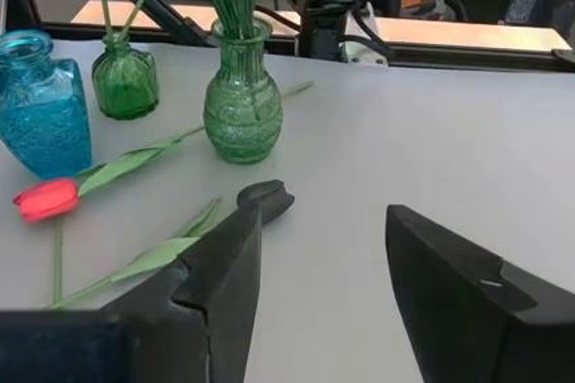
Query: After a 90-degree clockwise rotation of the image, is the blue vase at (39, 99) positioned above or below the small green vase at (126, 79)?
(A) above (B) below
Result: (A)
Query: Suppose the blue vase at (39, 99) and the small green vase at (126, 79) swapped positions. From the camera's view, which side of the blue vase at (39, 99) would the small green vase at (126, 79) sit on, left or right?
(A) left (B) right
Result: (A)
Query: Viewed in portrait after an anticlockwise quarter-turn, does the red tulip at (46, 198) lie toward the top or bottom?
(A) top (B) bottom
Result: (B)
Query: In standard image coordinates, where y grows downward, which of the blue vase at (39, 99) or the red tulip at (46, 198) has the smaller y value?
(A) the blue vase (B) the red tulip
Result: (A)
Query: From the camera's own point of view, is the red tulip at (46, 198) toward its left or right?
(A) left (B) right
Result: (A)
